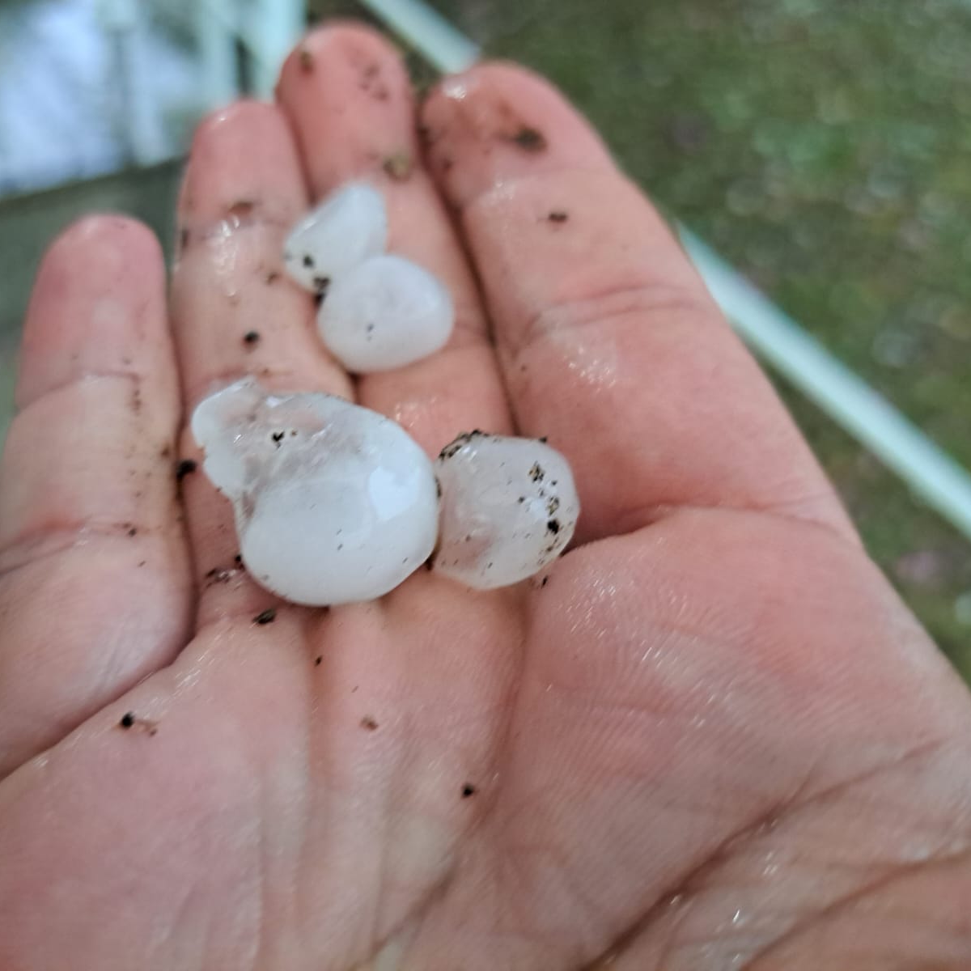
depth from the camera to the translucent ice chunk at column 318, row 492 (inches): 5.4
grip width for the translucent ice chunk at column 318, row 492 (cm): 2.2
